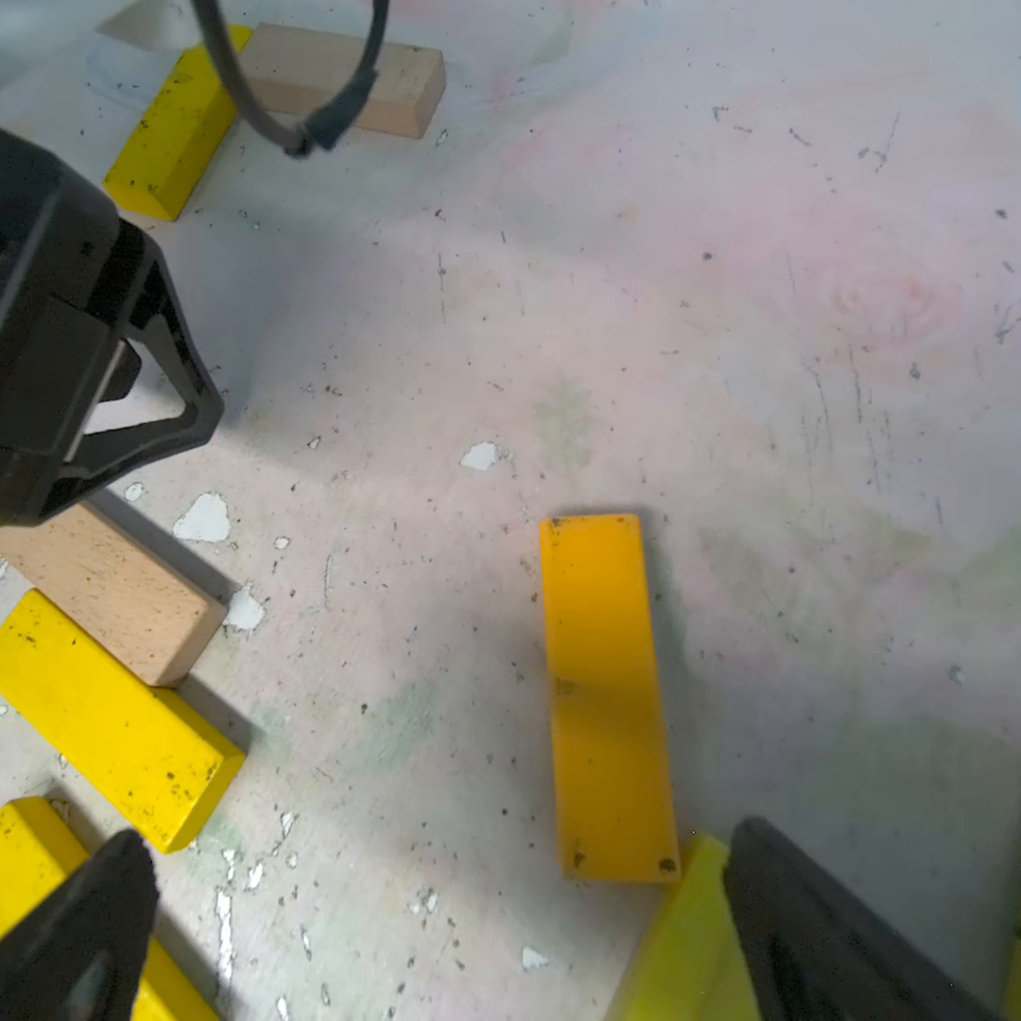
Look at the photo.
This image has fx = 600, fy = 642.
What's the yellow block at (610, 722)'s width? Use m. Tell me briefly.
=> Something like 0.03 m.
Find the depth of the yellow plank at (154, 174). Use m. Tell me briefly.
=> Its depth is about 0.25 m.
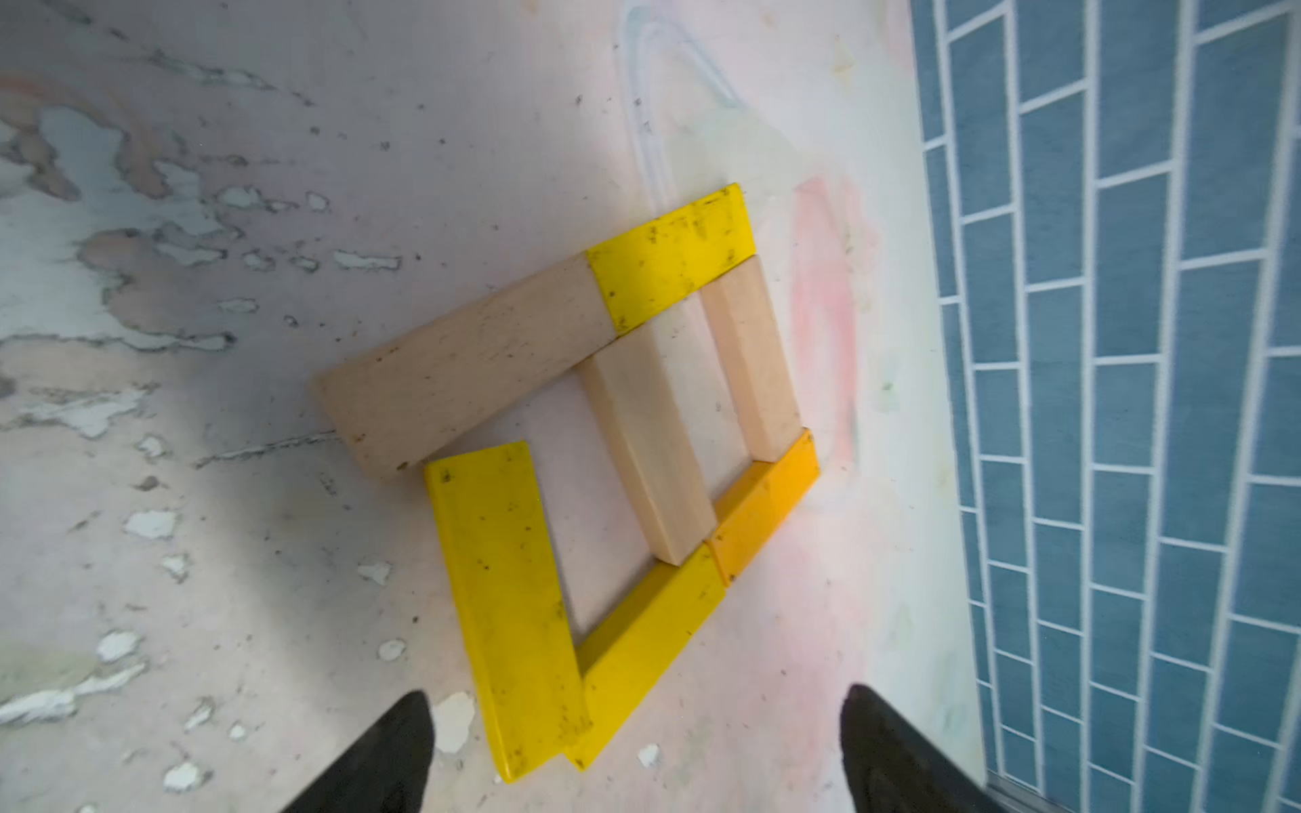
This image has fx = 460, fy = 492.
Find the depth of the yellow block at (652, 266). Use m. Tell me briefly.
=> Its depth is about 0.17 m.
